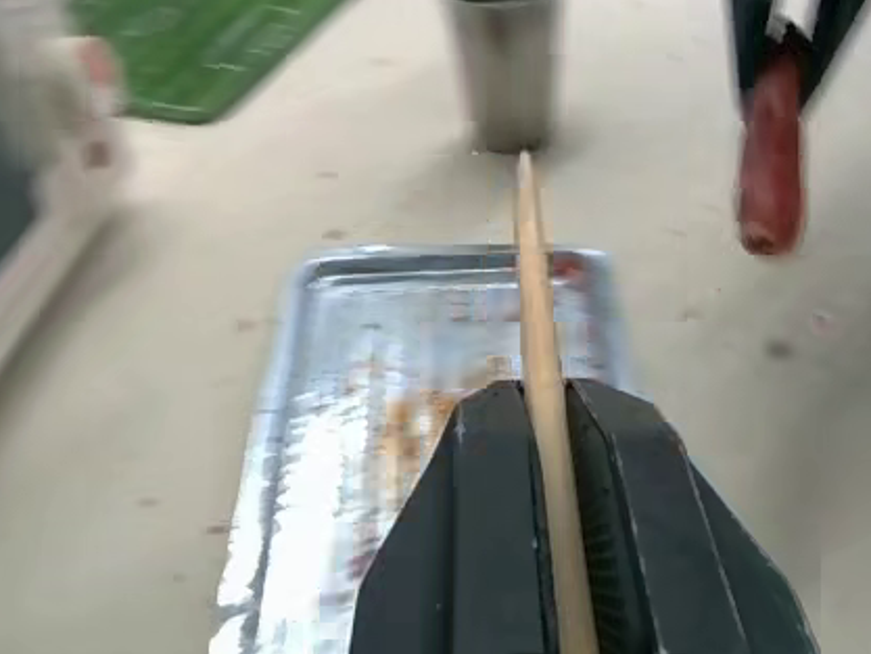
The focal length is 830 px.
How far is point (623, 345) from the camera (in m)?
0.32
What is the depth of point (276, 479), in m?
0.30
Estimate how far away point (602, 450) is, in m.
0.08
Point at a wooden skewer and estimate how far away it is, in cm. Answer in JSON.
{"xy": [539, 358], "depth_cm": 9.9}
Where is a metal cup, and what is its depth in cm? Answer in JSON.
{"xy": [510, 44], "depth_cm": 39.1}
